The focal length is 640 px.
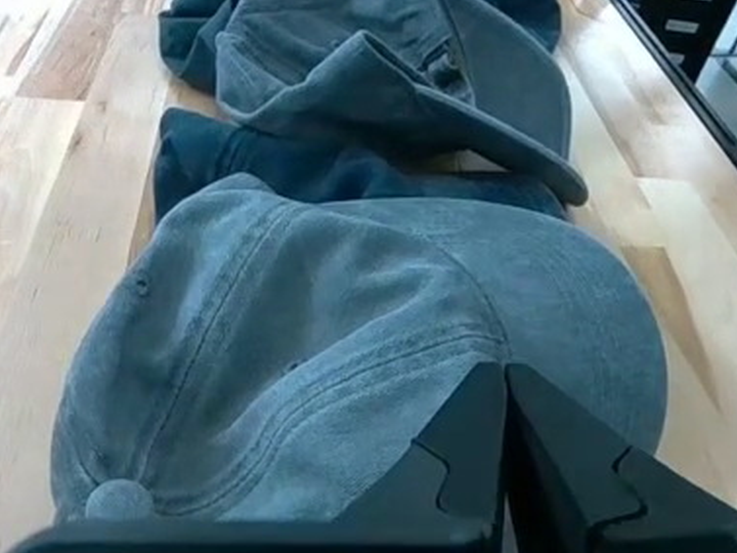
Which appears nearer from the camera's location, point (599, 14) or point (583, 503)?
point (583, 503)

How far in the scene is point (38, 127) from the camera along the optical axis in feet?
1.27

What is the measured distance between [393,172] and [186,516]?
0.18 m

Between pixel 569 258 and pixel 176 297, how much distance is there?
155 mm

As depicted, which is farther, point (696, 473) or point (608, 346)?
point (696, 473)

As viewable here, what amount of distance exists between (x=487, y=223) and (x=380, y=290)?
7.9cm

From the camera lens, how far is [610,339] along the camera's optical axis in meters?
0.24

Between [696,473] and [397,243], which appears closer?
[397,243]

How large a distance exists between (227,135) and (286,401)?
168 mm

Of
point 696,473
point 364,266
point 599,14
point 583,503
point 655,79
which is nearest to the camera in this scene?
point 583,503

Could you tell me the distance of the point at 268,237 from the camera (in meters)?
0.22

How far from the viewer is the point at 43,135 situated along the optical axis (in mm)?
385

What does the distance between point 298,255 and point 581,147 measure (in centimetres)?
29.6

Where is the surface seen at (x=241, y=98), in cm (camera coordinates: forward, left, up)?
(37.3, 7.1, 10.1)

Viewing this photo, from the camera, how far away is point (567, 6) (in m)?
0.62

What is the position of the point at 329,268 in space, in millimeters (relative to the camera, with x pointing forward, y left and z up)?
(224, 13, 3)

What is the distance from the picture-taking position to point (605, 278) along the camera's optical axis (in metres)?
0.26

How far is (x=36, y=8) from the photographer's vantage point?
48.2 centimetres

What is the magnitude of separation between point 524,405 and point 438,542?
0.176 feet

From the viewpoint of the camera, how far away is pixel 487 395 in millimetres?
88

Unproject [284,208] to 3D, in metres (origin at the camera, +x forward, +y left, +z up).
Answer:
(0.234, 0.029, 0.024)

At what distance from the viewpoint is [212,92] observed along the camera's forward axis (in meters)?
0.43

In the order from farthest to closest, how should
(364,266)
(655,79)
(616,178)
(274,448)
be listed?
(655,79), (616,178), (364,266), (274,448)
